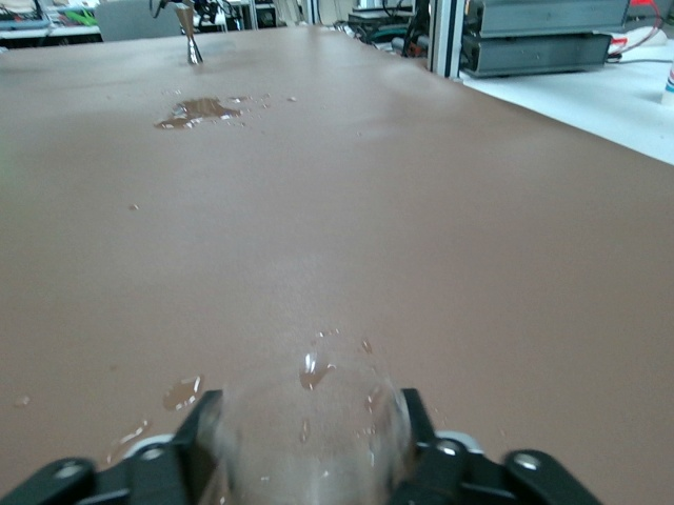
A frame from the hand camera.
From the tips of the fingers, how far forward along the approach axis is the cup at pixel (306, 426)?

0.7 centimetres along the approach axis.

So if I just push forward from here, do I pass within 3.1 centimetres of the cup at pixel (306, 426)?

Yes.

